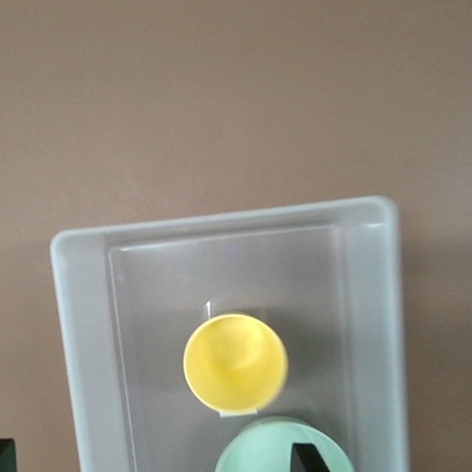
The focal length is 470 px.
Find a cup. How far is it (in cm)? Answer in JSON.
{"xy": [234, 357], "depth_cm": 40.2}
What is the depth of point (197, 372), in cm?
36.4
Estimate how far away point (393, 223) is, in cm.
30.8
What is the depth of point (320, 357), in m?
0.417
